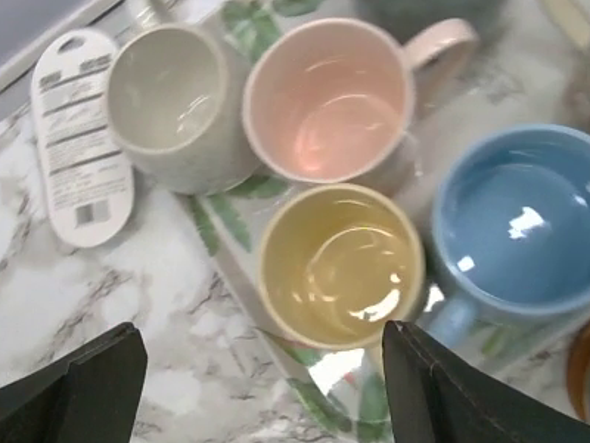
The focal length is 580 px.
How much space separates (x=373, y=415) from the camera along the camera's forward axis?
351mm

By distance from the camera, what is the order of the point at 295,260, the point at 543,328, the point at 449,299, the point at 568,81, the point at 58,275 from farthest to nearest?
1. the point at 58,275
2. the point at 568,81
3. the point at 543,328
4. the point at 295,260
5. the point at 449,299

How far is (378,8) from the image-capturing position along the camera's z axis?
1.069 feet

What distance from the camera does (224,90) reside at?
1.043 ft

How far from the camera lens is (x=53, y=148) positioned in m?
0.43

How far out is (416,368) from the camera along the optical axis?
4.50 inches

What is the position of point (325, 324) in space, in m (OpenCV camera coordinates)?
(0.016, 0.055, 0.309)

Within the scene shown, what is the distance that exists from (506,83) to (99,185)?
0.28 meters

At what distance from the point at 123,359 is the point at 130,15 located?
1.289 ft

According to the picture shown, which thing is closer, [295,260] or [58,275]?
[295,260]

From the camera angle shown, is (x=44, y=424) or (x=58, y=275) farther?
(x=58, y=275)

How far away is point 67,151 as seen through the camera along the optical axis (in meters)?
0.42

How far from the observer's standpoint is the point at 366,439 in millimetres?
351

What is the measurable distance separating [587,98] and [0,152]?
415 millimetres

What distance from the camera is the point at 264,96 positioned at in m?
0.32

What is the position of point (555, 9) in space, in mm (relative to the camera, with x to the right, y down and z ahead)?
(148, -120, 337)

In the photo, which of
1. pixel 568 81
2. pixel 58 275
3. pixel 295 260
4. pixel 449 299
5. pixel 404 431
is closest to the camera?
pixel 404 431

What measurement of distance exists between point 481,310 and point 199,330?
195 millimetres

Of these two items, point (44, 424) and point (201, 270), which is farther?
point (201, 270)

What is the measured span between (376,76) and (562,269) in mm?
149

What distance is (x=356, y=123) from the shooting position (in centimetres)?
36.6

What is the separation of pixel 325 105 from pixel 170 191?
0.428ft

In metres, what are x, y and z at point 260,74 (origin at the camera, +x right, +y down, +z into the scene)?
(-0.019, -0.078, 0.314)
